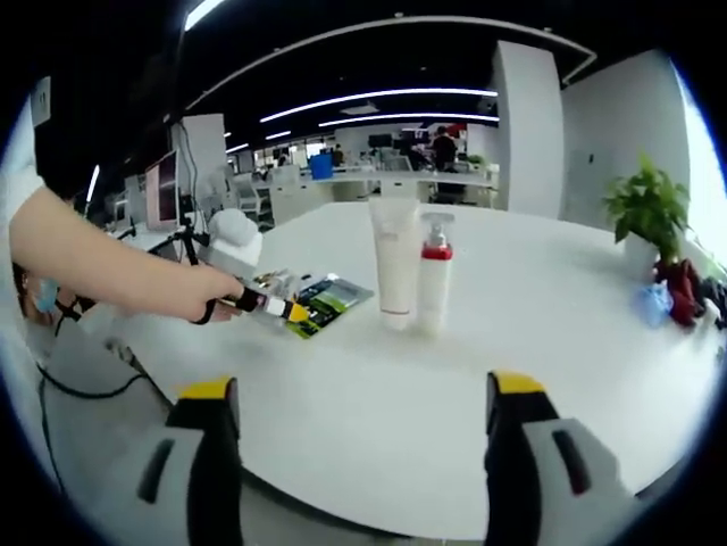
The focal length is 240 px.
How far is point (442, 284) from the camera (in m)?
0.280
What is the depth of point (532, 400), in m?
0.064
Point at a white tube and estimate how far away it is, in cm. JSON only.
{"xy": [394, 218], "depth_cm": 27.0}
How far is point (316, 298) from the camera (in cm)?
42.3
